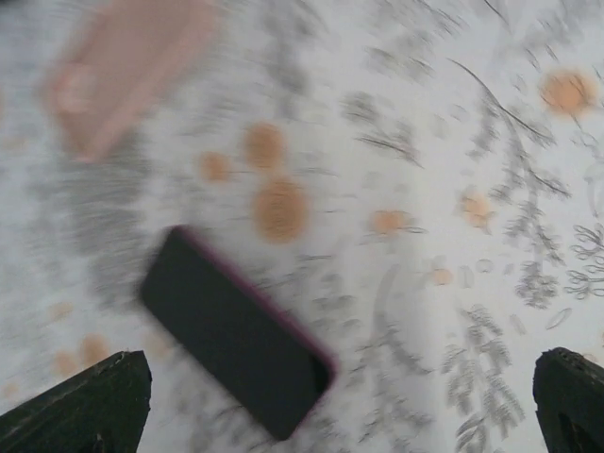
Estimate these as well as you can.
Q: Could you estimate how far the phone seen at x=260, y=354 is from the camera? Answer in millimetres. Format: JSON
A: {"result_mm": 254}
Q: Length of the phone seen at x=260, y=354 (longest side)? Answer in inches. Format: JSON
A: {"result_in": 5.6}
